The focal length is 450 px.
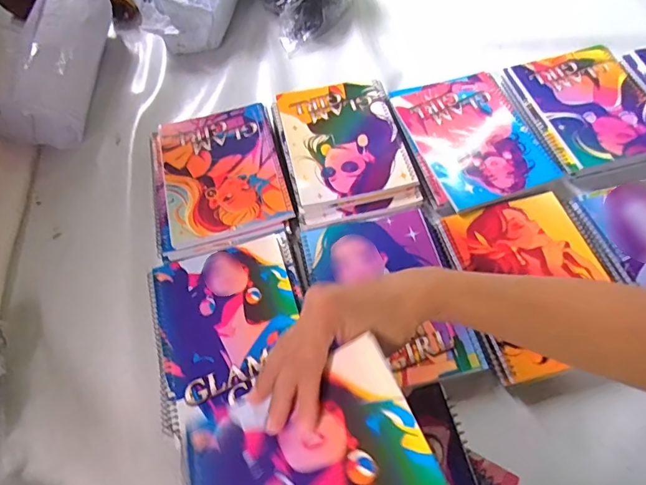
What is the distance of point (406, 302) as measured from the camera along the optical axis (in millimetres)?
298

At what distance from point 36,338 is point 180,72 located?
439mm

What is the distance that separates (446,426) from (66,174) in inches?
22.80

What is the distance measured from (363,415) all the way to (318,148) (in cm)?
38.1

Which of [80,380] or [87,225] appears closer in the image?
[80,380]

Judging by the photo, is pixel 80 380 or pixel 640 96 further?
pixel 640 96

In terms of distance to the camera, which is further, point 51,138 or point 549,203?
point 51,138

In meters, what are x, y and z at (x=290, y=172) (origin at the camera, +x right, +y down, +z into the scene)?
(-0.041, -0.089, 0.577)

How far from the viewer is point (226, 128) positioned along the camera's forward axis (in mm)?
614

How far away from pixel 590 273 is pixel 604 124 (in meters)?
0.222

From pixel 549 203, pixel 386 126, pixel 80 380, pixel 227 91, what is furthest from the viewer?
pixel 227 91

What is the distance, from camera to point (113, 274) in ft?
1.764

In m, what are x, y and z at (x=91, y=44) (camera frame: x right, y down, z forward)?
(-0.352, -0.302, 0.689)

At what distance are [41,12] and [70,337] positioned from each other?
18.75 inches

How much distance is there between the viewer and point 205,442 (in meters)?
0.301

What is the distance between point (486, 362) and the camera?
45.3 cm

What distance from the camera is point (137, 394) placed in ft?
1.529

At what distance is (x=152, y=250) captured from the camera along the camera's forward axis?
54.5cm

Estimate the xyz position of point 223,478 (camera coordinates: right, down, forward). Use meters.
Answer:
(-0.062, 0.147, 0.282)

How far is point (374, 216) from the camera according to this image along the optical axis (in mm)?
549

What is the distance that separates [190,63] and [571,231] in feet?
1.972

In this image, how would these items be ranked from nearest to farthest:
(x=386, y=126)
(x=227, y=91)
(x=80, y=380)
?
(x=80, y=380) < (x=386, y=126) < (x=227, y=91)

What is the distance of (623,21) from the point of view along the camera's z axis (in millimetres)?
833
